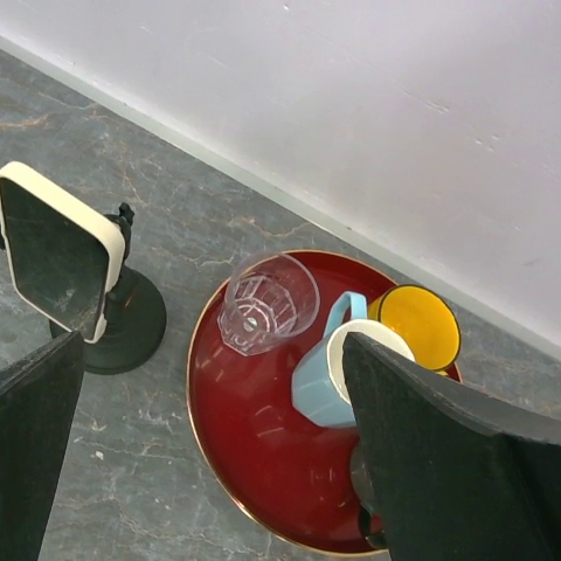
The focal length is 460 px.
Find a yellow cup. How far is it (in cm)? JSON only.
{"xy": [416, 325], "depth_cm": 47.0}
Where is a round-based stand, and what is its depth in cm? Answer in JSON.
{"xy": [127, 327], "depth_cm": 43.8}
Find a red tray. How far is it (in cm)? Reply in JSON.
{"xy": [256, 468], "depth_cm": 42.4}
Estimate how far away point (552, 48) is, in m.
0.36
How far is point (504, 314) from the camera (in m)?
0.58
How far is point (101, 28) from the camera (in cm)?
52.6
